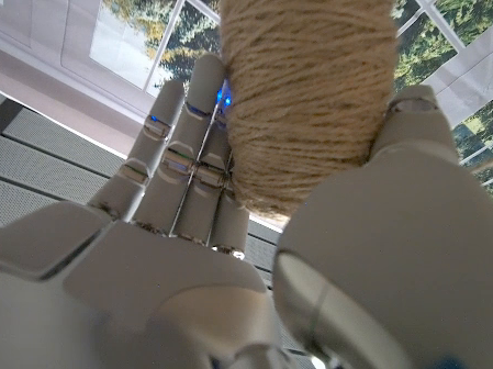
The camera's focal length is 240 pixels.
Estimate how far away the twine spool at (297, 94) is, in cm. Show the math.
Real size ≈ 5.6 cm
Opposite edges: (233, 94), (390, 94)
Size in the image = 390 - 233 = 157 px
Depth = focal length × real size / size in the image = 240 × 5.6 / 157 = 8.6 cm
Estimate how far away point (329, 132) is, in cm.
8.5
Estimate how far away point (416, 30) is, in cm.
41.4
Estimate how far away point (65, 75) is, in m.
0.53
